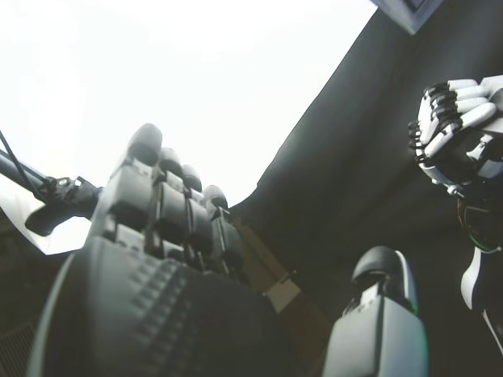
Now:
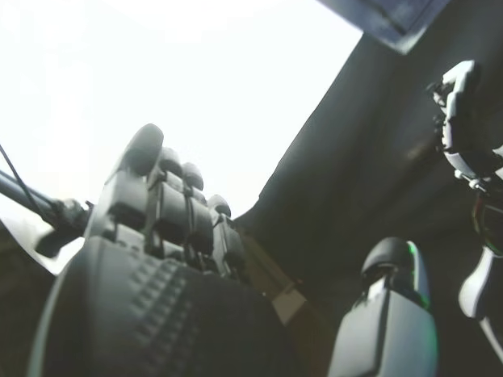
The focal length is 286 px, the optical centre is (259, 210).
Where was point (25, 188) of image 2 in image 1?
[18, 164]
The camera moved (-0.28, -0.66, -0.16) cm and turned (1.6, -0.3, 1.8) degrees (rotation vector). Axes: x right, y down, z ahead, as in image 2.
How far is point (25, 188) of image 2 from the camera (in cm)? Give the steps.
In image 1: (18, 164)
Lens distortion: too large to triangulate
Depth ≈ 20.4 cm
